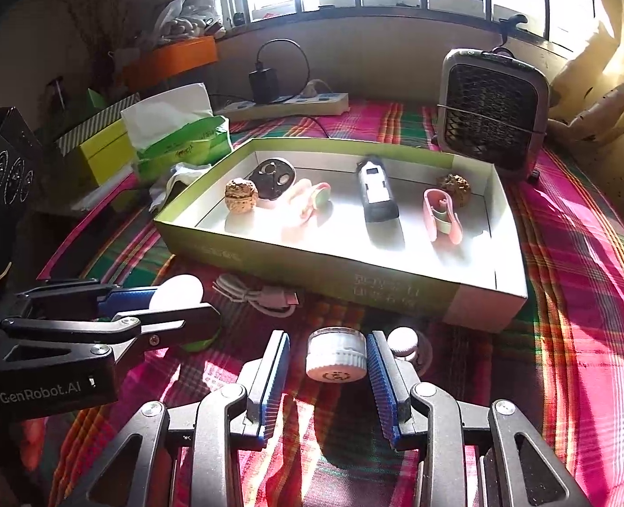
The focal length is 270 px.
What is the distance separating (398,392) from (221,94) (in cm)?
76.8

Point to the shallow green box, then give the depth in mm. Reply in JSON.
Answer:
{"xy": [371, 278], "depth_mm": 128}

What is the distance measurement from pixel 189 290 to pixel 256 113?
422 millimetres

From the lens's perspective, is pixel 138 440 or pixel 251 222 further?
pixel 251 222

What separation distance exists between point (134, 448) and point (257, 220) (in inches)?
7.28

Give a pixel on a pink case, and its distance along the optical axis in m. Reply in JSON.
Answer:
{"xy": [441, 215], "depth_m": 0.179}

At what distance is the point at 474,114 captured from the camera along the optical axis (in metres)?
0.207

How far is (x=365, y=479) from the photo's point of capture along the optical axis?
0.085 m

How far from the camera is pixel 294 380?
4.88 inches

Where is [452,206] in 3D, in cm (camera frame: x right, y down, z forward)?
(11.0, -3.9, 19.2)

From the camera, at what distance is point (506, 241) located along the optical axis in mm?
138

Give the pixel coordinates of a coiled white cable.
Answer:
(257, 293)

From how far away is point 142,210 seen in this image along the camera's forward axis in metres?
0.275

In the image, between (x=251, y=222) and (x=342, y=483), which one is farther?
(x=251, y=222)

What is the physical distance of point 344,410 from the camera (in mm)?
110

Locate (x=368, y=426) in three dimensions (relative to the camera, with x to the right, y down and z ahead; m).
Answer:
(0.025, 0.078, 0.103)

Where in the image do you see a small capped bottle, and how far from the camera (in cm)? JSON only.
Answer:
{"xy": [404, 342], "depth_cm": 9.7}

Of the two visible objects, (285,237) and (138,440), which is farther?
(285,237)

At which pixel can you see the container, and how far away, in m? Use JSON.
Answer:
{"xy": [178, 292], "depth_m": 0.133}

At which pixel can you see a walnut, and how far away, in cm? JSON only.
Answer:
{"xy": [241, 195], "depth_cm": 20.9}

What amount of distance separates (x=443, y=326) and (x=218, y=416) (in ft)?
0.391

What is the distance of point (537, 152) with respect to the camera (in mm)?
184

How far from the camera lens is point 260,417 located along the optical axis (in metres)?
0.070
